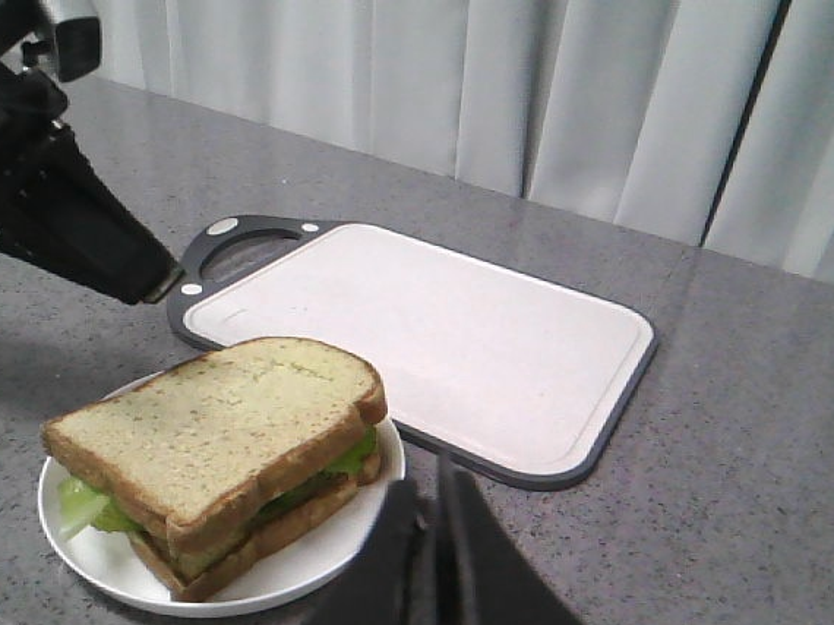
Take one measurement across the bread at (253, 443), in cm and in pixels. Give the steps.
True size ≈ 13.2 cm
Endpoints: (117, 503), (382, 388)
Size in the image = √((382 − 117)² + (503 − 388)²) = 289 px
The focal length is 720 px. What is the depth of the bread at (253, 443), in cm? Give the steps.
Distance from the camera = focal length × true size / size in the image = 720 × 13.2 / 289 = 32.9 cm
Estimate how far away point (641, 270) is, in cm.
68.3
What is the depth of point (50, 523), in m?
0.34
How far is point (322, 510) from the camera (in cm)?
36.8
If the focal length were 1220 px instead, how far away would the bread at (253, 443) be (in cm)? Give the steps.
Distance from the camera = focal length × true size / size in the image = 1220 × 13.2 / 289 = 55.7 cm
